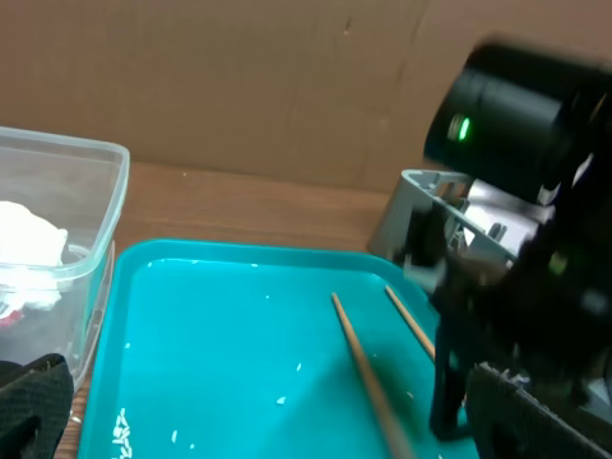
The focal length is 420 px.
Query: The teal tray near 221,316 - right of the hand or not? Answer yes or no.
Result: no
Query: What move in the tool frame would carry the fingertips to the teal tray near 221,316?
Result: 1.7 inches left; 5.8 inches down; 8.3 inches forward
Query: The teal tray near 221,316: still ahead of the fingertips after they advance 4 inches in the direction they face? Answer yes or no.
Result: yes
